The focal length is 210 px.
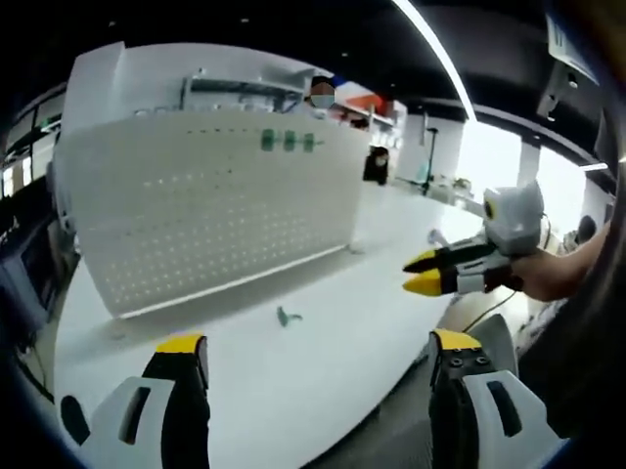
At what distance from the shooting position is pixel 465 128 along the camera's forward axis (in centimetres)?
351.6

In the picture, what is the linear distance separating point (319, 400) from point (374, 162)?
2241 mm

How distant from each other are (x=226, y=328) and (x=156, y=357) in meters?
0.31

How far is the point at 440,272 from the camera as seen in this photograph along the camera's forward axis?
0.656 ft

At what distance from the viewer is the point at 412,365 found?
29.2 centimetres

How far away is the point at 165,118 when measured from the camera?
0.22 meters

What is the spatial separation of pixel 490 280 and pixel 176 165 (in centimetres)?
46.3

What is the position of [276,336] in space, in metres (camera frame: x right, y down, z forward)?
(-0.071, 0.174, 0.338)

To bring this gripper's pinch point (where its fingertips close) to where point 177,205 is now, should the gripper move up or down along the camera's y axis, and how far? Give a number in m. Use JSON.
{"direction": "up", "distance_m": 0.108}

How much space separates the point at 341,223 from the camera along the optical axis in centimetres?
62.3

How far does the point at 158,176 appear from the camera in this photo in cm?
25.7

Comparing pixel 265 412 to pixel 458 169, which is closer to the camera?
pixel 265 412

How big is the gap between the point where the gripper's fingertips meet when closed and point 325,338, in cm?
25.8

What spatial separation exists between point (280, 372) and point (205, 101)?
2868mm

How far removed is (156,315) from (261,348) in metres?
0.24

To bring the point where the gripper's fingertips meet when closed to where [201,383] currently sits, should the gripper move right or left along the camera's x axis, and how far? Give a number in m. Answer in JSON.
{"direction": "left", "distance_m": 0.046}

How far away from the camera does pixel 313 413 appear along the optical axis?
21.3 cm

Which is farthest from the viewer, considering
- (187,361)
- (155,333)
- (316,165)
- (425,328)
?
(316,165)

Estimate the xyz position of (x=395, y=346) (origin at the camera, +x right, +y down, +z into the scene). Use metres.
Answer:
(0.149, 0.202, 0.333)

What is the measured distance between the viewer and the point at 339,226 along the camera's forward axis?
2.031 ft

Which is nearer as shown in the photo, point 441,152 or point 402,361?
point 402,361

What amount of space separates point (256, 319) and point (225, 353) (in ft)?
0.32

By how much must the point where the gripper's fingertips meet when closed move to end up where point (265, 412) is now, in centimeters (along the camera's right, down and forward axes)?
(-6.7, 18.9, 8.1)

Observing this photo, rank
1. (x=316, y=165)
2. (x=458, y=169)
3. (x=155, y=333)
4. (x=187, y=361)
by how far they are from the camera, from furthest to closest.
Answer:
(x=458, y=169), (x=316, y=165), (x=155, y=333), (x=187, y=361)

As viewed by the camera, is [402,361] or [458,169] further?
[458,169]

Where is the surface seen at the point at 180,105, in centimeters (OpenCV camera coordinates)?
(-167.4, -165.4, 175.3)

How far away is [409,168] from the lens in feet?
15.07
